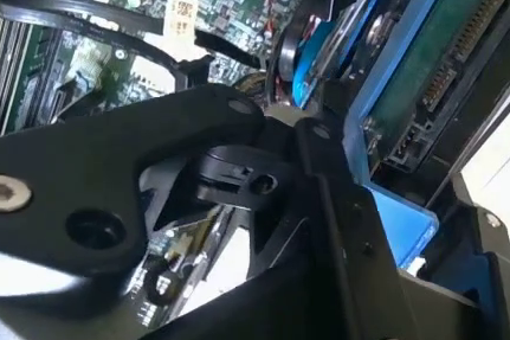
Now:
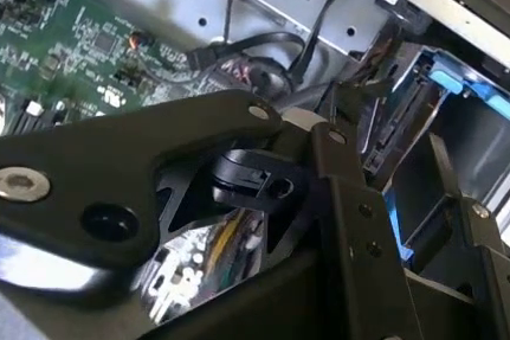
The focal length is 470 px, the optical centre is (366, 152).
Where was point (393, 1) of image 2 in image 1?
out of view
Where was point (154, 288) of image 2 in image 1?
hidden
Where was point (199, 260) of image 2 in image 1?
hidden
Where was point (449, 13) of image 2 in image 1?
out of view
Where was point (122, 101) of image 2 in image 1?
out of view
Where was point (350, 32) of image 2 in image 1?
out of view
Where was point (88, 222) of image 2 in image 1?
on the gripper
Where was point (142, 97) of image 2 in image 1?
out of view
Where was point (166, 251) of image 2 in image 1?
hidden
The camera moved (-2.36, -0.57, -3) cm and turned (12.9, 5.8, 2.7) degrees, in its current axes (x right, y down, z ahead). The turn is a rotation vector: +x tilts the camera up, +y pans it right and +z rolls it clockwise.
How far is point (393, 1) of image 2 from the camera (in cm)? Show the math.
Same point in image 1: out of view, so can't triangulate
Depth ~ 22.3 cm
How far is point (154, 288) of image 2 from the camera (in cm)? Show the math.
Same point in image 1: hidden, so can't triangulate
Depth ~ 37.0 cm
